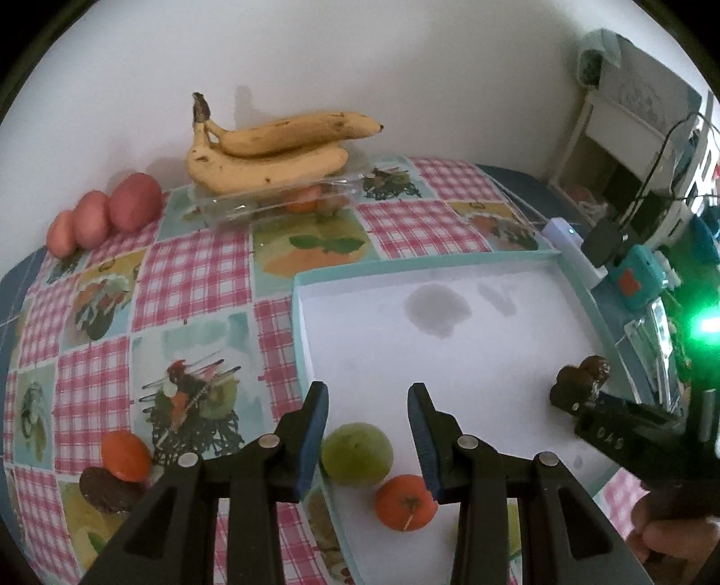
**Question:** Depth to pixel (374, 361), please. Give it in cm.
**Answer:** 19.3 centimetres

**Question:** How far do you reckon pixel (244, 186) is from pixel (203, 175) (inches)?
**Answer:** 1.7 inches

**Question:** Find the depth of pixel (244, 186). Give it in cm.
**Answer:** 21.0 centimetres

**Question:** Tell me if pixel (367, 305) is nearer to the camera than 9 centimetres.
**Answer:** Nope

